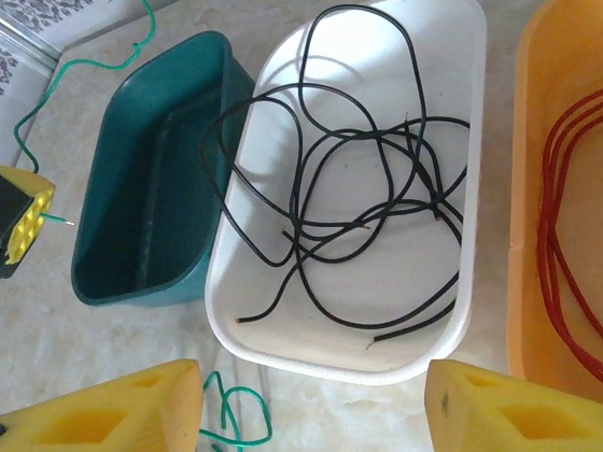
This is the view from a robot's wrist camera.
is the orange tray at (527, 173) nearer to camera compared to pixel (149, 222)
True or false? true
How far away does pixel (348, 349) sit from the point where this was shot in m? 0.277 m
What's the extra depth of pixel (562, 334) beyond pixel (503, 411) in m? 0.127 m
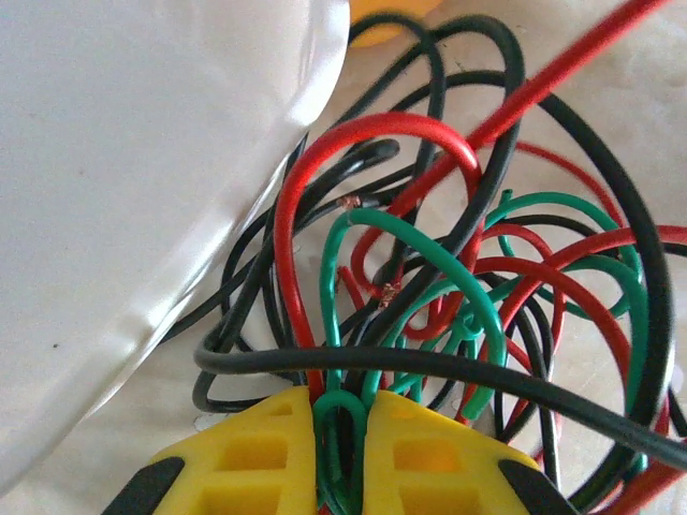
is pixel (126, 147) nearer to camera compared to pixel (499, 120)
True or false? false
How far away does pixel (25, 300) sit from the point where this was shot in m? 0.124 m
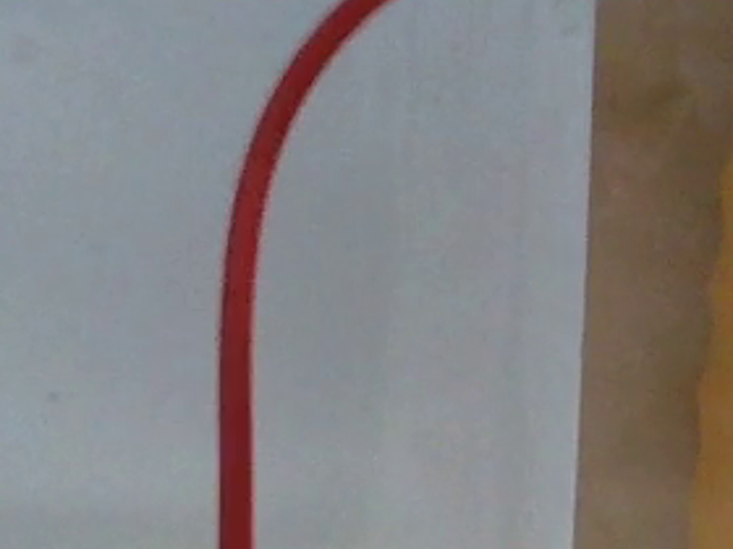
How far away does pixel (577, 48) sit from the point where this was shot in m? 0.170 m
